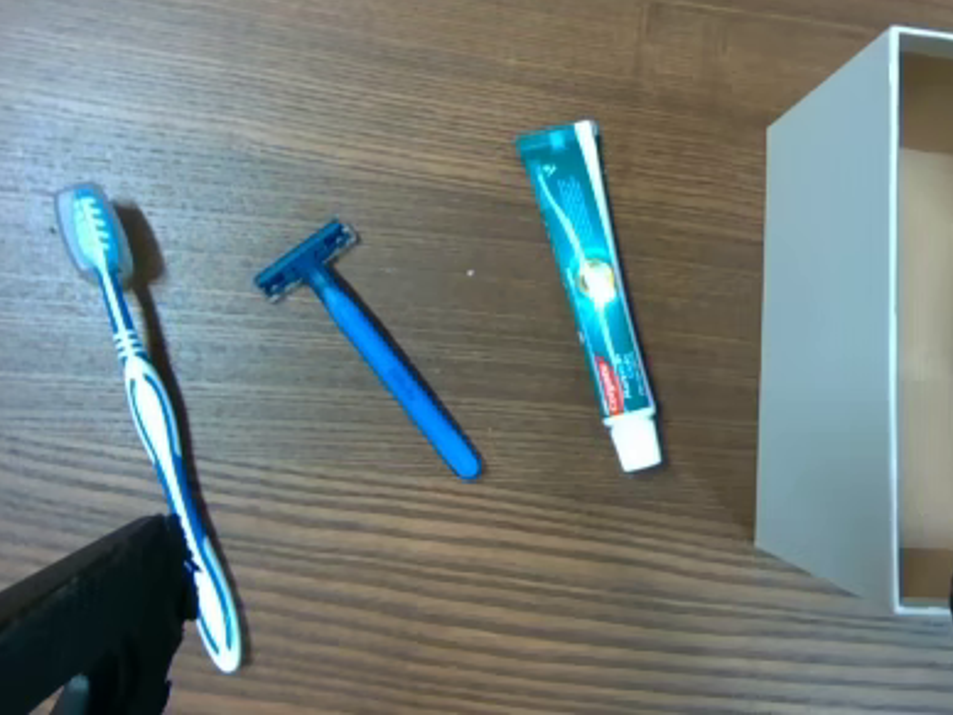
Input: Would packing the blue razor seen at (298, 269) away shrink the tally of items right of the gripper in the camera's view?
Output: no
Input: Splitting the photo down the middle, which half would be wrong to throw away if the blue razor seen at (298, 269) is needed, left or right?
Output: left
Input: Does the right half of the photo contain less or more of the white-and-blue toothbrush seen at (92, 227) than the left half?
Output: less
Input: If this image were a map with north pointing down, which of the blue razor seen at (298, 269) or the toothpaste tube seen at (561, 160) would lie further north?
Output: the blue razor
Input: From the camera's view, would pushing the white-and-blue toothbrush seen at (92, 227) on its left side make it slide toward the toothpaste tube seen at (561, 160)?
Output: yes
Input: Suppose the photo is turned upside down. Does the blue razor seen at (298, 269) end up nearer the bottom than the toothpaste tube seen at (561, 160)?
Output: no
